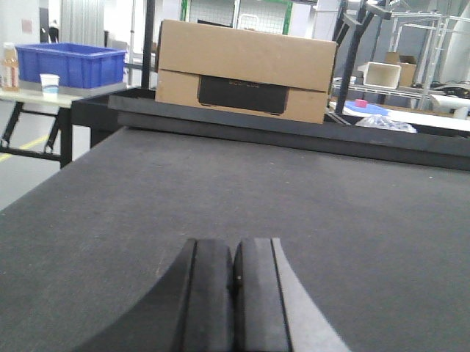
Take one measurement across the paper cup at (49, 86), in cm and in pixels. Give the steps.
Physical size ≈ 9.0 cm
Edges: (49, 74), (49, 97)
Size in pixels = 97 - 74 = 23 px
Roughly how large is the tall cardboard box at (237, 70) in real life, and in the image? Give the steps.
Physical size ≈ 45.8 cm
Edges: (158, 60), (330, 83)
Size in pixels = √((330 - 158)² + (83 - 60)²) = 174 px
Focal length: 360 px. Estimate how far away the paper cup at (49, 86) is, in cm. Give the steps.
Distance = focal length · physical size / size in pixels = 360 · 9.0 / 23 = 140.9 cm
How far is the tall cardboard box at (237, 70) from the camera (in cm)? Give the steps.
Distance = focal length · physical size / size in pixels = 360 · 45.8 / 174 = 94.8 cm
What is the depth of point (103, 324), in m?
0.322
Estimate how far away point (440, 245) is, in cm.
54.5
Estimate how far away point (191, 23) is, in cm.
94.9
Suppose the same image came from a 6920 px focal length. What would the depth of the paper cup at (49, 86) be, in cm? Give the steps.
Distance = focal length · physical size / size in pixels = 6920 · 9.0 / 23 = 2707.8 cm
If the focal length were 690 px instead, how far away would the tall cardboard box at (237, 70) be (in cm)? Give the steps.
Distance = focal length · physical size / size in pixels = 690 · 45.8 / 174 = 181.6 cm
